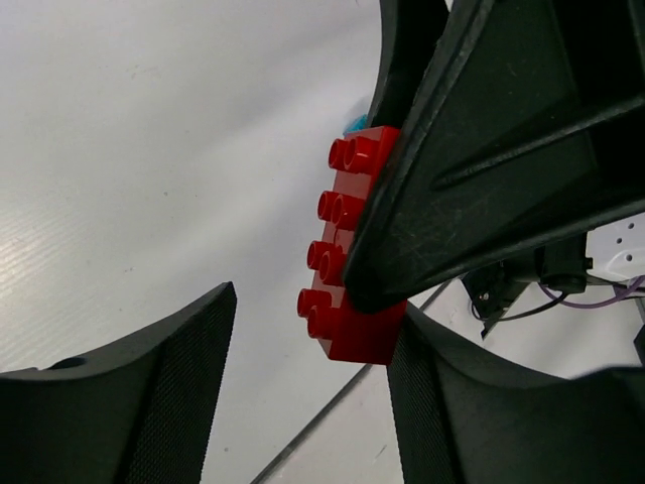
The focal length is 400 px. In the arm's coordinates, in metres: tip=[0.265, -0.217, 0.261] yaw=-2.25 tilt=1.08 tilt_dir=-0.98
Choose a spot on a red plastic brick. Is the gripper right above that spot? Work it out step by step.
Red plastic brick: at (350, 335)
Spot straight below the gripper: (305, 291)
Gap right in the picture ~ -0.009 m (measured in the arm's xy plane; from this camera angle, the point appears right of the landing spot)
Gap up in the picture ~ -0.013 m
Picture right, in the arm's axes = (cos(yaw), sin(yaw)) = (cos(-2.25), sin(-2.25)) = (-0.628, -0.778)
Picture up, in the arm's axes = (-sin(yaw), cos(yaw)) = (0.778, -0.628)
Move = gap right * picture right + gap up * picture up = -0.009 * (-0.628, -0.778) + (-0.013) * (0.778, -0.628) = (-0.004, 0.015) m
Target = tip + move = (0.265, -0.217) + (-0.004, 0.015) = (0.261, -0.202) m
Distance to move = sqrt((-0.004)**2 + 0.015**2) = 0.016 m
Lined up (within 0.02 m)? 0.016 < 0.02, so yes
